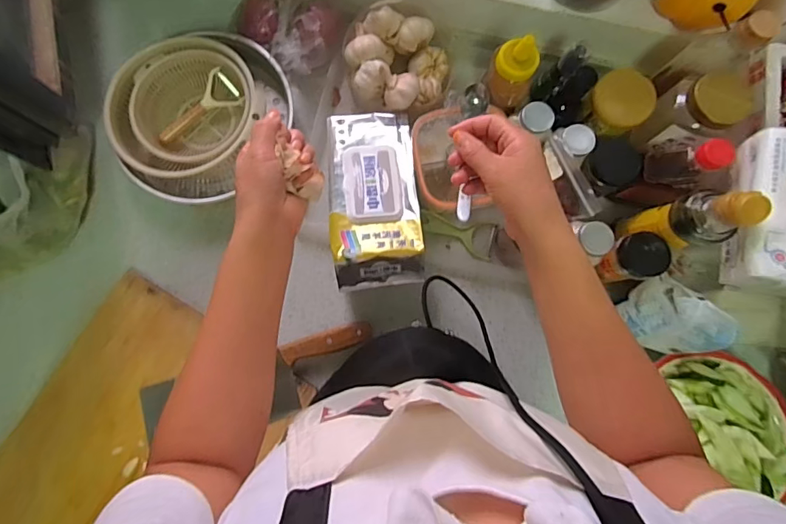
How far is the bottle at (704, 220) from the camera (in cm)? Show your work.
Edges: (619, 234), (772, 207)
Physical span ≈ 18.4 cm
Span in pixels = √((772 − 619)² + (234 − 207)²) = 155 px
Focal length ≈ 480 px
Depth = focal length × physical span / span in pixels = 480 × 18.4 / 155 = 57.0 cm
